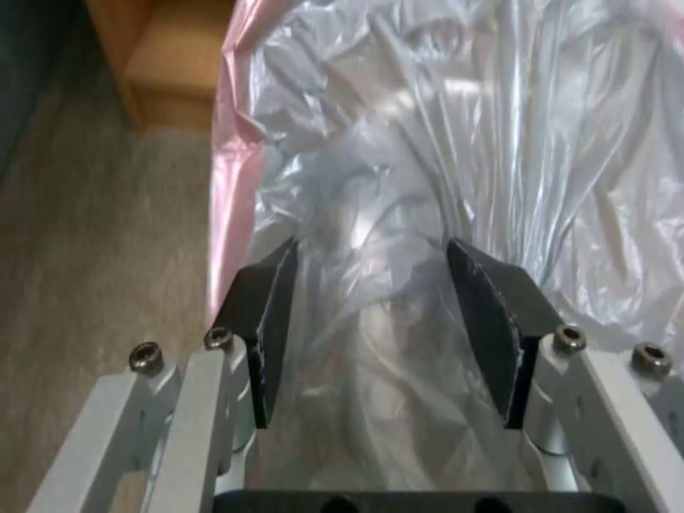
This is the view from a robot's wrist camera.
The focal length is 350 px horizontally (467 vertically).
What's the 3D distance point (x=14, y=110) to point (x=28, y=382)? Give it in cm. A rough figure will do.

26

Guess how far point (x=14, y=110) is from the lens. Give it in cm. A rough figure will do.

41

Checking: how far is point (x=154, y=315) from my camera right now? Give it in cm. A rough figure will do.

37

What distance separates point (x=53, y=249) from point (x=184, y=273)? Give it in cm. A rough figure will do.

15

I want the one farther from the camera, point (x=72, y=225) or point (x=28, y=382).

point (x=72, y=225)

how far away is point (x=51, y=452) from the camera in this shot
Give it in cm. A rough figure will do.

31

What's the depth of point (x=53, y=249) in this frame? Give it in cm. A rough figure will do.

38

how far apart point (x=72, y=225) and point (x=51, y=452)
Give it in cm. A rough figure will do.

19

